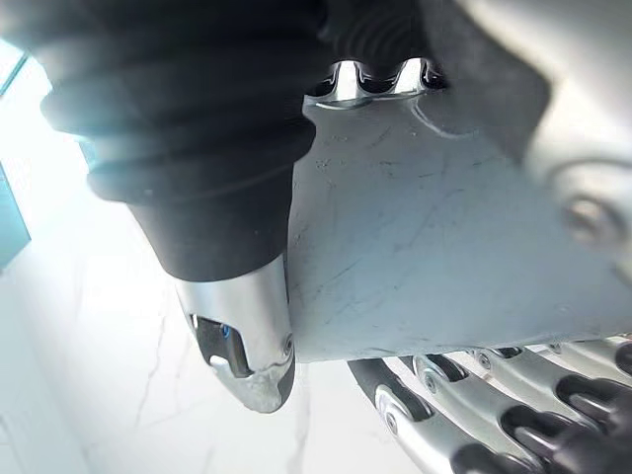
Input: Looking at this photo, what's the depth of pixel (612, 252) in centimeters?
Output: 7.4
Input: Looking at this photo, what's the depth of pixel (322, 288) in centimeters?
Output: 8.8
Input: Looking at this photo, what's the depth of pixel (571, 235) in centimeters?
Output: 7.9
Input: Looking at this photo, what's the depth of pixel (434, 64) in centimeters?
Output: 8.0
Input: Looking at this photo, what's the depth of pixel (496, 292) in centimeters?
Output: 9.7
